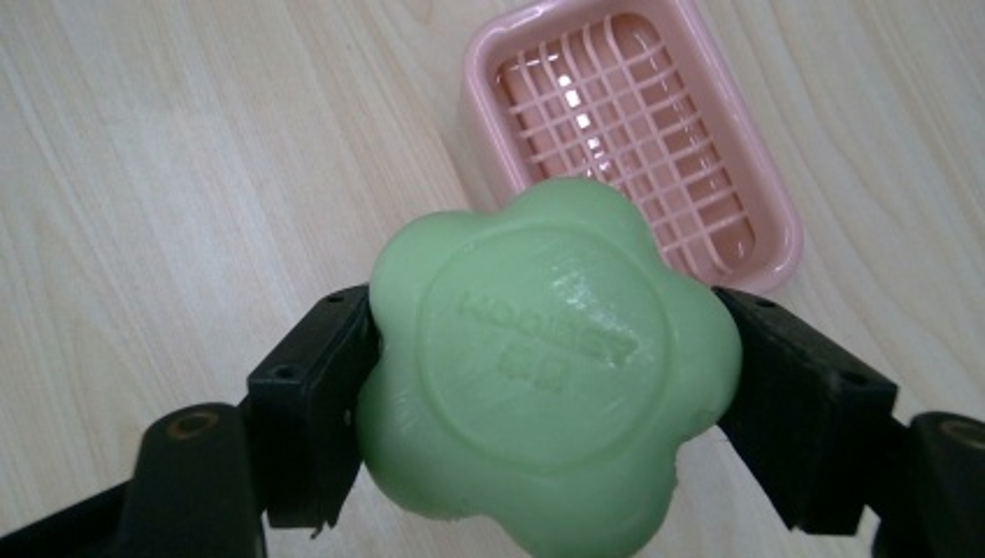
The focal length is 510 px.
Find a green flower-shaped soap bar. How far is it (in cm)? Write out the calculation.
Position in the image: (556, 370)
Endpoints: (373, 300), (715, 421)
Size in the image = sqrt((715 - 373)^2 + (421 - 300)^2) = 363 px
True size ≈ 5.5 cm
Depth = focal length * true size / size in the image = 510 * 5.5 / 363 = 7.7 cm
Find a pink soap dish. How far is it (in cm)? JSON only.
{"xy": [600, 91], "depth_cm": 18.6}
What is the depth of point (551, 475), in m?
0.070
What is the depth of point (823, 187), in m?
0.203
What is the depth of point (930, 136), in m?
0.205
